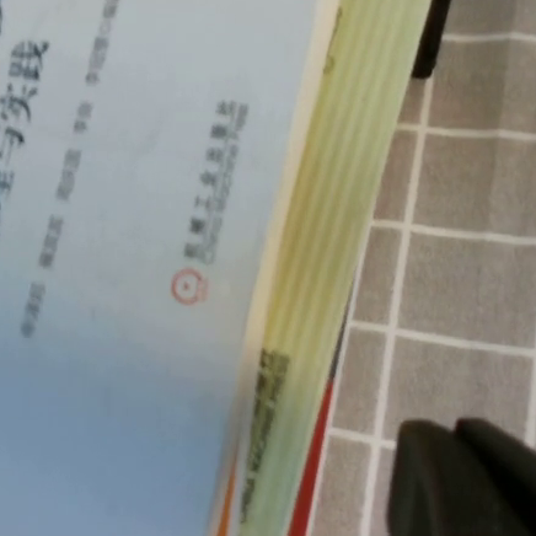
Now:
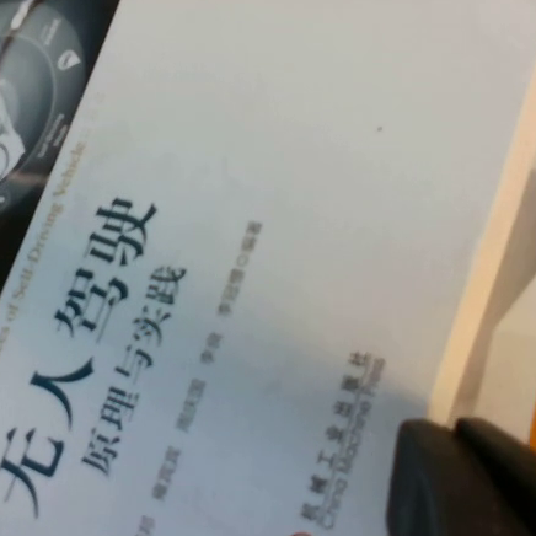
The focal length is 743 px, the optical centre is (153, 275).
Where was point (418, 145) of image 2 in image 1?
out of view
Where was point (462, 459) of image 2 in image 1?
on the gripper
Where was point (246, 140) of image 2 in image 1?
out of view
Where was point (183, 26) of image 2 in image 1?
out of view
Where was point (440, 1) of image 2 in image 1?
out of view
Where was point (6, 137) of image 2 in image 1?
out of view
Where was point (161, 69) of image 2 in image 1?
out of view
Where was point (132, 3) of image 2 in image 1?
out of view
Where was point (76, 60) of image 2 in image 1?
out of view
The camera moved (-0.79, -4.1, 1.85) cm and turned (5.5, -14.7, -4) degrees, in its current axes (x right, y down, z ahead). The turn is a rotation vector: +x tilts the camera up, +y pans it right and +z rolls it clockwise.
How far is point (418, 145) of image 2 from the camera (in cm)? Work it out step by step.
In image 1: out of view, so can't triangulate
Depth by eye ≈ 15.3 cm
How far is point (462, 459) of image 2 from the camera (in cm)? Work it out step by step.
In image 1: it moves with the camera, so can't triangulate
Depth by eye ≈ 10.0 cm
